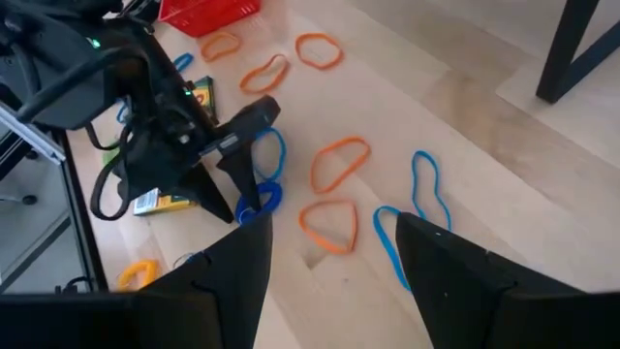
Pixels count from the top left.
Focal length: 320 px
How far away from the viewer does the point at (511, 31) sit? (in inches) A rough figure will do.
Around 12 in.
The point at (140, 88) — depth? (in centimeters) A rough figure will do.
Around 26 cm.
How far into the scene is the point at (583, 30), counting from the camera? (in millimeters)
Around 191 mm.
